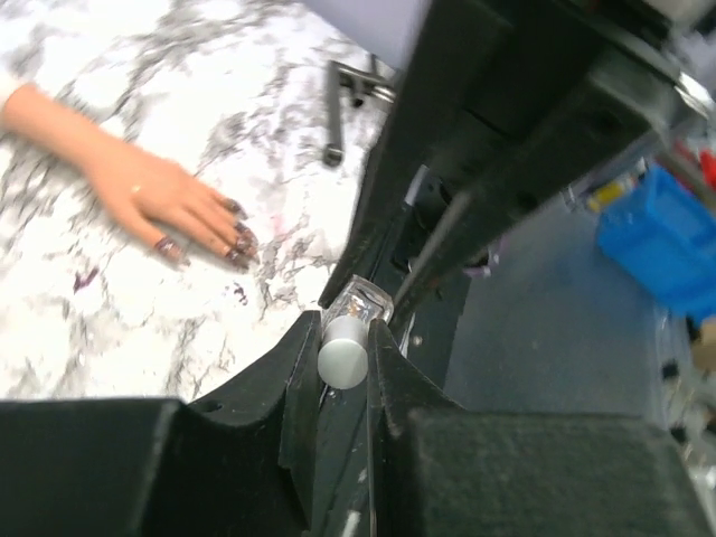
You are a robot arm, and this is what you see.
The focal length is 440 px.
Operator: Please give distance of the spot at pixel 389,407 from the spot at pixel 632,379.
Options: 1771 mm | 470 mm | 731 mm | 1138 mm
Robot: 731 mm
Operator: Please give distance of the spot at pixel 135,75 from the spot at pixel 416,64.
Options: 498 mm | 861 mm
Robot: 498 mm
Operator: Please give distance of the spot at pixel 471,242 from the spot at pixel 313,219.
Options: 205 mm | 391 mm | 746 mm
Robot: 391 mm
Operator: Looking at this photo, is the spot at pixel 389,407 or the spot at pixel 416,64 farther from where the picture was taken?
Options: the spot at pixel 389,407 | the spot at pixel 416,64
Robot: the spot at pixel 416,64
